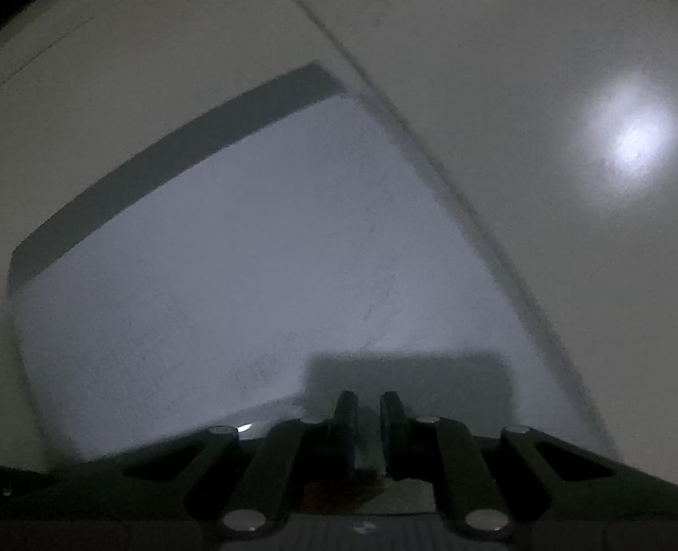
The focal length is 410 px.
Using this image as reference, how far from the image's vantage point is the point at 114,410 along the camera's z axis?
0.184 metres

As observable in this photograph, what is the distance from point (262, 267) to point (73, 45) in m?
0.331

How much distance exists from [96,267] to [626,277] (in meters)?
0.311

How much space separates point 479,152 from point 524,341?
11.6 centimetres

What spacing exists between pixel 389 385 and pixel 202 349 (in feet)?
0.301

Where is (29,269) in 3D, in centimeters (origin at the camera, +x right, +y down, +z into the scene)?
(-20.1, -0.8, 21.3)

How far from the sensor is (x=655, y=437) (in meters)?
0.174

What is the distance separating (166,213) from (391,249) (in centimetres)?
12.6

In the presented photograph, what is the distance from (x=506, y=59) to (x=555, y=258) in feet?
0.524

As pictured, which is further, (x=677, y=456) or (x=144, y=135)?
(x=144, y=135)

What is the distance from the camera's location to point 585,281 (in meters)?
0.205

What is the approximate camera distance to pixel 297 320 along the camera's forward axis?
19.6 centimetres

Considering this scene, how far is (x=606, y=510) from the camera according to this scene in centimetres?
4.8

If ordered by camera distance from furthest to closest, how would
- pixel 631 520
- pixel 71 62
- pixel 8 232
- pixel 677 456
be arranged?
pixel 71 62, pixel 8 232, pixel 677 456, pixel 631 520

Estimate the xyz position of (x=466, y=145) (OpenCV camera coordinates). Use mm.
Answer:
(76, -79, 234)

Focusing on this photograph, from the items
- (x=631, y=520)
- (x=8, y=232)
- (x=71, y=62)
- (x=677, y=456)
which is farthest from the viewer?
(x=71, y=62)

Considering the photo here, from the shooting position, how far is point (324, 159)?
0.224 meters

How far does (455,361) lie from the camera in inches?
7.38

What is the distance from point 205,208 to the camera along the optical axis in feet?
0.713

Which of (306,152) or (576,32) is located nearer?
(306,152)

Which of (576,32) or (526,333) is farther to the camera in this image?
(576,32)

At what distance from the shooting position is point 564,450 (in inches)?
2.90

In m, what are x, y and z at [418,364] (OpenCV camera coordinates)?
(0.037, 0.041, 0.187)
